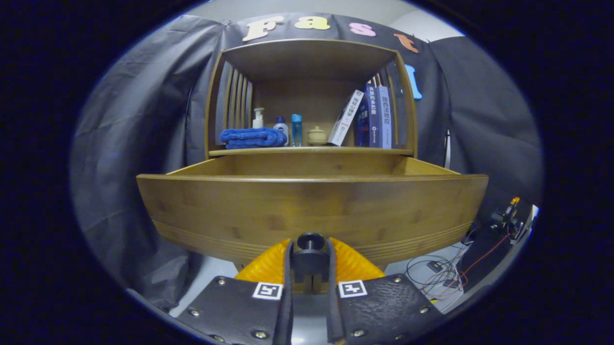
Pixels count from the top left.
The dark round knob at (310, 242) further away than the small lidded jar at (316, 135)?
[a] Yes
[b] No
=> b
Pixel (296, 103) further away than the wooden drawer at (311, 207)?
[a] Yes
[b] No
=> a
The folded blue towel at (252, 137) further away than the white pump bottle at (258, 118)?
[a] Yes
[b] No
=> b
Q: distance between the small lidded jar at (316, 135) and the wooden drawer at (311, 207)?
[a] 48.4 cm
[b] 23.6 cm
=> a
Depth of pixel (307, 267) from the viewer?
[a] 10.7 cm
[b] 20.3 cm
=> a
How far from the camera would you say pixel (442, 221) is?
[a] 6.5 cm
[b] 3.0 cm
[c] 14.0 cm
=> c
